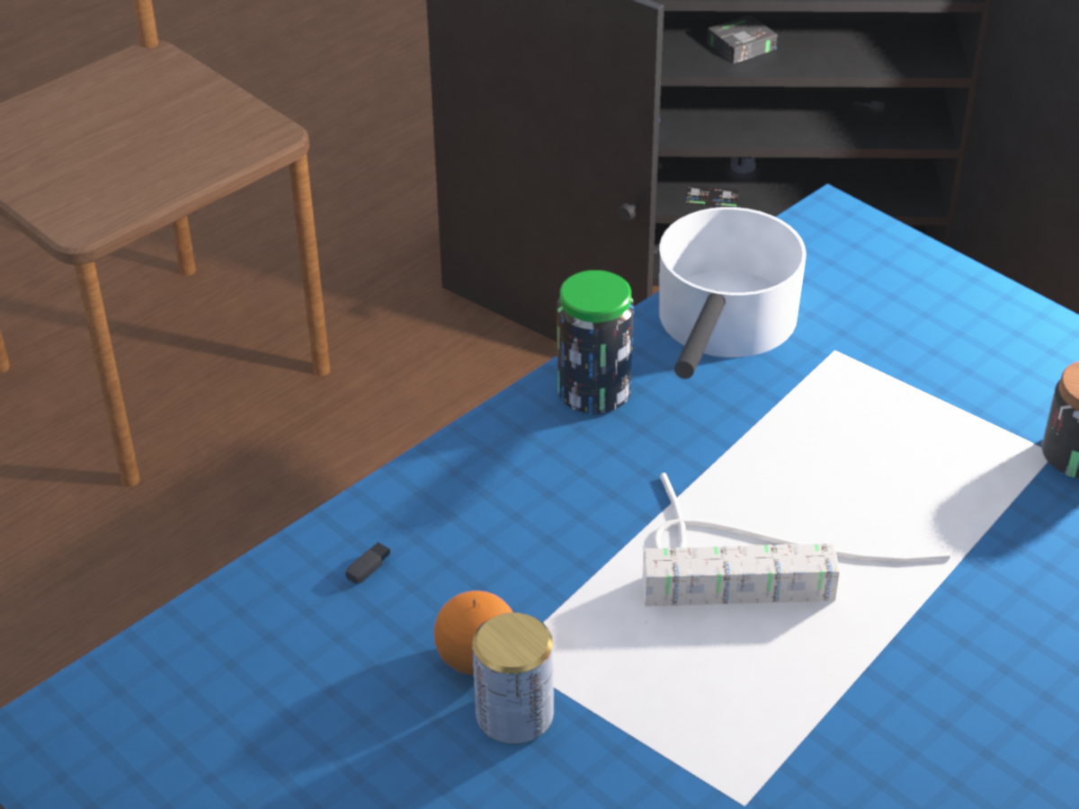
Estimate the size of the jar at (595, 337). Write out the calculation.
Real size ≈ 16.3 cm
Endpoints: (595, 271), (595, 413)
Apparent size = 413 − 271 = 142 px
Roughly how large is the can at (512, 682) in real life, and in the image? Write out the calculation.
Real size ≈ 12.6 cm
Endpoints: (512, 612), (513, 743)
Apparent size = √((513 − 512)² + (743 − 612)²) = 131 px
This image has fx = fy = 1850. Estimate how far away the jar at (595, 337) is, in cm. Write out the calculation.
Distance = focal length × real size ÷ apparent size = 1850 × 16.3 ÷ 142 = 212.4 cm
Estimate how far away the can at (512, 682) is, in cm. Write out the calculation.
Distance = focal length × real size ÷ apparent size = 1850 × 12.6 ÷ 131 = 177.9 cm
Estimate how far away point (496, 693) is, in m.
1.70
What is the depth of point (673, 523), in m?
1.96
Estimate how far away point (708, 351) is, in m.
2.17
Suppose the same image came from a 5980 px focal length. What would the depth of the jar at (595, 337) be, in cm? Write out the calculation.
Distance = focal length × real size ÷ apparent size = 5980 × 16.3 ÷ 142 = 686.4 cm
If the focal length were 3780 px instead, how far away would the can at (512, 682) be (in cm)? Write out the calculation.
Distance = focal length × real size ÷ apparent size = 3780 × 12.6 ÷ 131 = 363.6 cm
